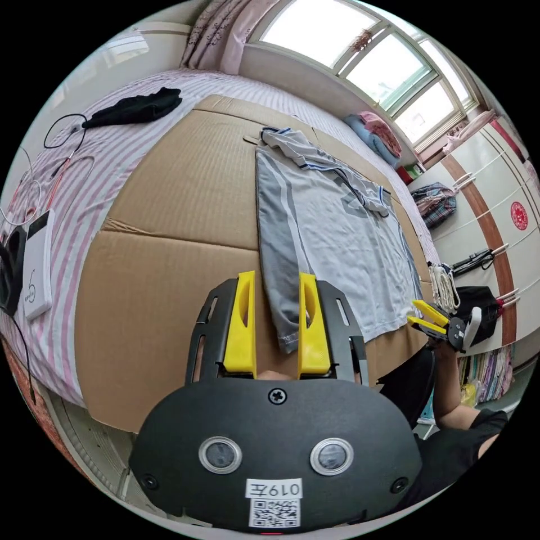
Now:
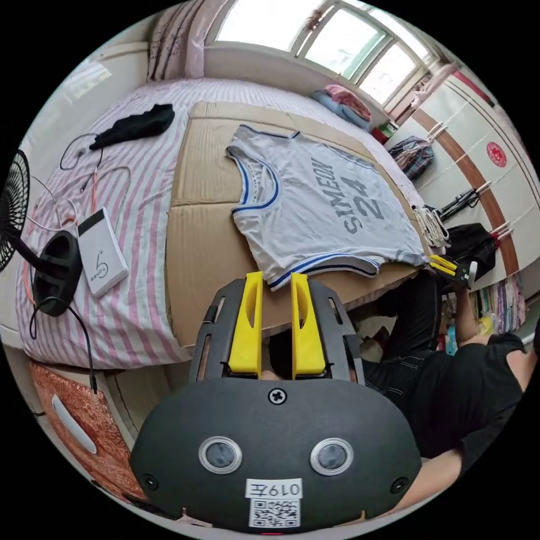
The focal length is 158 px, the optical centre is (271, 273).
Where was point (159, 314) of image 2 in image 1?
[71, 370]
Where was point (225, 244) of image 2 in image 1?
[142, 313]
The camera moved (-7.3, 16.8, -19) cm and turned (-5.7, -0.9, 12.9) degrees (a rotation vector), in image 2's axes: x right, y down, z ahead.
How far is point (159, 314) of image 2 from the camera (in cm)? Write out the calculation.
In image 1: (71, 370)
Lens distortion: too large to triangulate
Depth: about 31.7 cm
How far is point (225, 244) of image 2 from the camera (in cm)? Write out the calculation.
In image 1: (142, 313)
Lens distortion: too large to triangulate
Depth: about 40.8 cm
